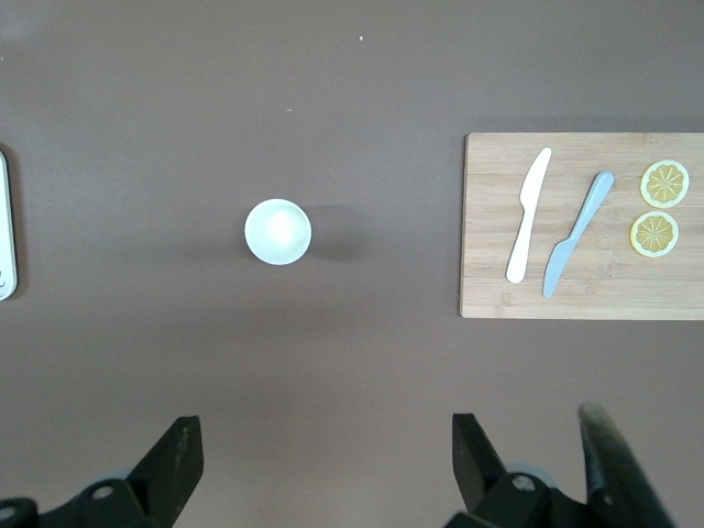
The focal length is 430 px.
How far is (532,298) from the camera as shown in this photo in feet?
1.822

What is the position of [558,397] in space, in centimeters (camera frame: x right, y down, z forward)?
(27.9, 18.1, 58.1)

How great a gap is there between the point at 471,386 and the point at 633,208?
1.018 feet

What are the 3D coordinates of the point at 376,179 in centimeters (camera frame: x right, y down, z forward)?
(2.8, -11.1, 55.2)

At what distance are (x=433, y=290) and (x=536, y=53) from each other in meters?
0.323

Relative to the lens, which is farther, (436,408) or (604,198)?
(436,408)

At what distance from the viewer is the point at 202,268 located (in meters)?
0.579

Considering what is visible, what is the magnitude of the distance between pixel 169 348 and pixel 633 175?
654 mm

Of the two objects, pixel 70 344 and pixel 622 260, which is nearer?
pixel 622 260

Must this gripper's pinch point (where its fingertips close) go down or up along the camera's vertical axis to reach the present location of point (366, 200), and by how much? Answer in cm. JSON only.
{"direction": "up", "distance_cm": 14.5}

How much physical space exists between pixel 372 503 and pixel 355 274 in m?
0.337

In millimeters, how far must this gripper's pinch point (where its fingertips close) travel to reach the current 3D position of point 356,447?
482

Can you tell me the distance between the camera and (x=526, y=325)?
569mm

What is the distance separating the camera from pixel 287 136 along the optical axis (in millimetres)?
550

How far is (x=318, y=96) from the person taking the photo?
0.542 meters

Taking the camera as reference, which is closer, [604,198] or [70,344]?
[604,198]

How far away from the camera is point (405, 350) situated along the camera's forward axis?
1.907ft

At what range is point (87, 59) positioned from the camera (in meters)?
0.548

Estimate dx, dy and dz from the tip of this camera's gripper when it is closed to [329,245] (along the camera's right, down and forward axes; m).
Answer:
(-0.023, -0.086, 0.403)

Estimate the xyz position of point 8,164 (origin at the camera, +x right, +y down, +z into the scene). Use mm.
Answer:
(-470, -137, 572)

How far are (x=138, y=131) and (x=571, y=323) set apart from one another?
24.80 inches

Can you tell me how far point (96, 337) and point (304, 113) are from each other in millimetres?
426

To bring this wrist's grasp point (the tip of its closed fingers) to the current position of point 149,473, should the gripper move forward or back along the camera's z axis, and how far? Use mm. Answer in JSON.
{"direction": "back", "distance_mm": 51}

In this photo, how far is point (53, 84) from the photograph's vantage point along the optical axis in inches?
21.83

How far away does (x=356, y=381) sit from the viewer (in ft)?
1.936
